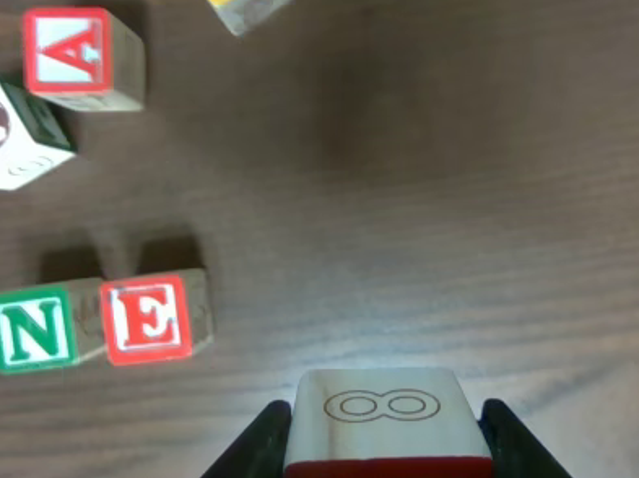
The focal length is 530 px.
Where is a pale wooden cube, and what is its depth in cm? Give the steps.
Position in the image: (391, 462)
Edges: (286, 453), (490, 453)
Apparent span = 490 - 286 = 204 px
True span ~ 2.9 cm
Distance from the camera = focal length * true span / apparent span = 530 * 2.9 / 204 = 7.5 cm
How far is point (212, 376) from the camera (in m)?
0.219
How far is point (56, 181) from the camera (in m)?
0.215
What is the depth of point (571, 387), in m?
0.223
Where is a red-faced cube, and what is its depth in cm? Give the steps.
Position in the image: (83, 49)
Edges: (83, 8), (83, 109)
Apparent span = 109 - 8 = 101 px
True span ~ 3.6 cm
Distance from the camera = focal length * true span / apparent span = 530 * 3.6 / 101 = 18.9 cm
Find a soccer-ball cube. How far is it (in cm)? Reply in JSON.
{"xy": [0, 140], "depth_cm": 18.4}
